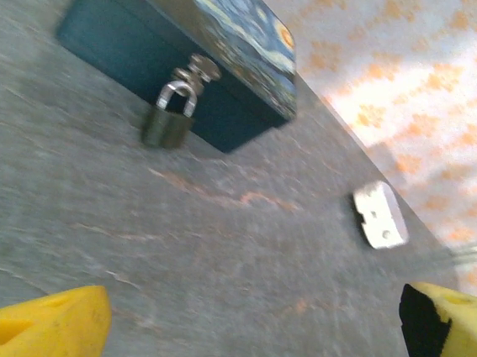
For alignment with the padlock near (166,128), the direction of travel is left.
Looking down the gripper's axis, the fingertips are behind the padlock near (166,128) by 16.1 centimetres.
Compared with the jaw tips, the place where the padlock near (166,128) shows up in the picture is higher.
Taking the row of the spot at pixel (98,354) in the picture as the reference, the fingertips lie above it.
